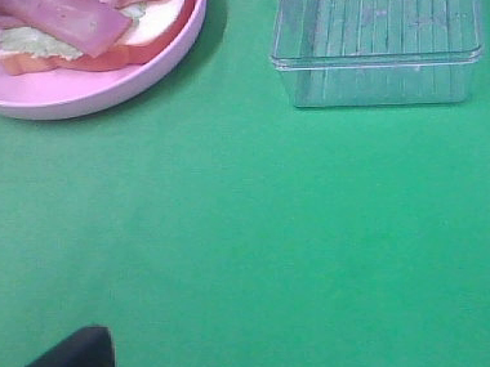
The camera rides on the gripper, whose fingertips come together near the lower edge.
Input: What side-to-side motion aligns the claw with the sandwich at <79, 19> in mm? No need to be exact. Count left as positive.
Output: 179
Input: What's the along-axis gap between the gripper tips and the sandwich at <79, 19> in mm? No need to be exact.
Output: 390
Input: How much do I need to move up or down, in my own frame, to center the gripper on the sandwich at <79, 19> in mm? No need to be exact. Use signs: + is up.
Output: 23
